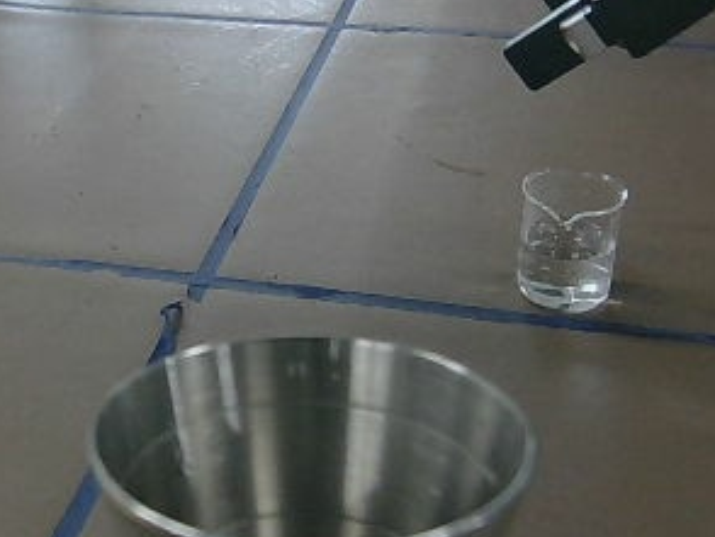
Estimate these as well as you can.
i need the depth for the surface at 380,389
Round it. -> 20 centimeters
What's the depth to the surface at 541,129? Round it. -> 77 centimeters
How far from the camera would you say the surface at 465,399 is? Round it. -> 20 centimeters
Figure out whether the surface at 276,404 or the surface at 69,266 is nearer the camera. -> the surface at 276,404
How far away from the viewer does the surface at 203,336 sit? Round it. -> 55 centimeters
